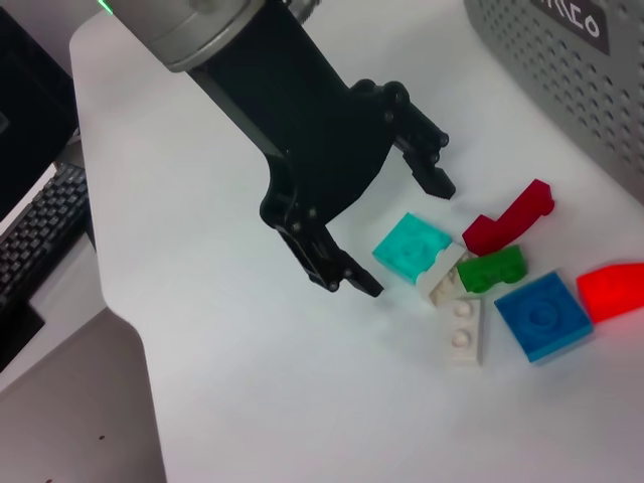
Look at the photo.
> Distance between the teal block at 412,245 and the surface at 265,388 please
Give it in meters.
0.113
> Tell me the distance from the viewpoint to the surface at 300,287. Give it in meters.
0.365
